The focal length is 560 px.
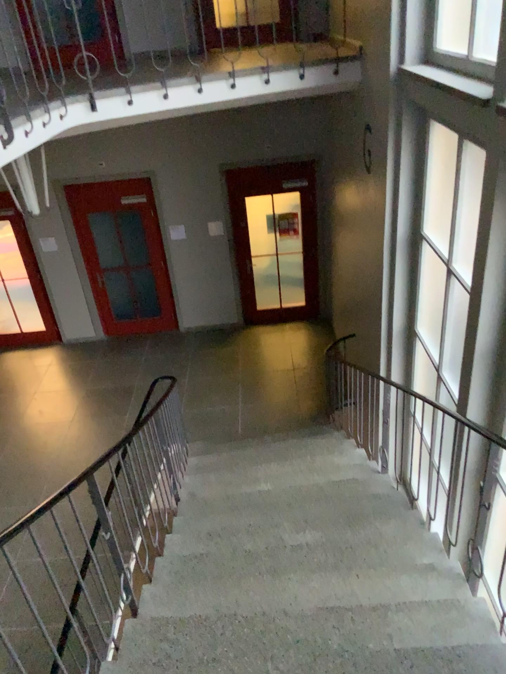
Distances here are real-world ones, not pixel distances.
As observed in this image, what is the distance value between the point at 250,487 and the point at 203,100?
3.13 m

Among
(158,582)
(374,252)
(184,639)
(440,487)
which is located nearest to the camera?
(184,639)

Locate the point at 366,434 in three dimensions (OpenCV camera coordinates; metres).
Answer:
(0.99, 0.90, 4.81)

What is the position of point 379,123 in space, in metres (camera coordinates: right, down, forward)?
(0.96, -1.54, 4.18)

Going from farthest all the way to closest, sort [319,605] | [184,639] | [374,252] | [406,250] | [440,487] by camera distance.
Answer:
[374,252], [406,250], [440,487], [319,605], [184,639]

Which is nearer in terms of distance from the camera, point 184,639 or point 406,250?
point 184,639

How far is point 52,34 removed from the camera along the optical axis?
12.5 ft

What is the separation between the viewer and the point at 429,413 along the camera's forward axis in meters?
3.34

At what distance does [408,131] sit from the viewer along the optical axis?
398cm

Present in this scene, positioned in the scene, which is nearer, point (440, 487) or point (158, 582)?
point (158, 582)

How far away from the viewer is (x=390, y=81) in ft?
12.7

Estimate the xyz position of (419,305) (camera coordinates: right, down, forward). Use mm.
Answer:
(1316, -191, 4391)

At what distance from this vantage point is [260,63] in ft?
14.9

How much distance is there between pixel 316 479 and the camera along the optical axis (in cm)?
434

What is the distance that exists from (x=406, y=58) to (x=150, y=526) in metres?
3.32

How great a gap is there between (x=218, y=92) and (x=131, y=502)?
3303mm

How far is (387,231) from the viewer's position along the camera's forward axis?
447 cm

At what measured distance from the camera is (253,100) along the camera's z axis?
183 inches

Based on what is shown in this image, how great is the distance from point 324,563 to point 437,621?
719 millimetres

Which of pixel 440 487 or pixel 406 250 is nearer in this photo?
pixel 440 487

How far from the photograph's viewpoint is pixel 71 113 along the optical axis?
4102 mm

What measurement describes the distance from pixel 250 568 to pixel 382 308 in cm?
253

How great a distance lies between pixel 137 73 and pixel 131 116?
319mm
